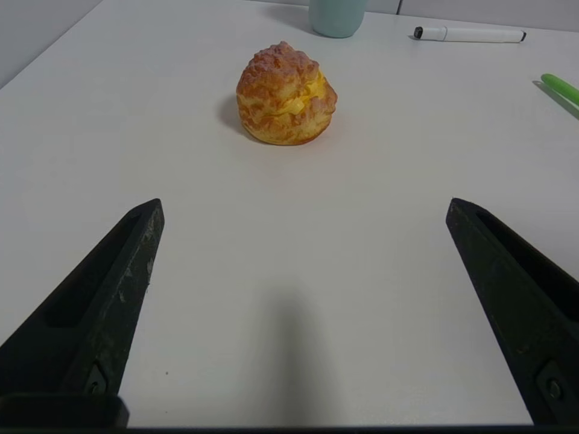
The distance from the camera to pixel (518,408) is eighteen centimetres.
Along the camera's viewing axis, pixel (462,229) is eleven centimetres out.
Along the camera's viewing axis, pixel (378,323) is twenty centimetres out.
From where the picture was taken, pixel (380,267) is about twenty-three centimetres away.
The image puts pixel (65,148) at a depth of twenty-eight centimetres.
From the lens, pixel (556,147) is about thirty-four centimetres away.
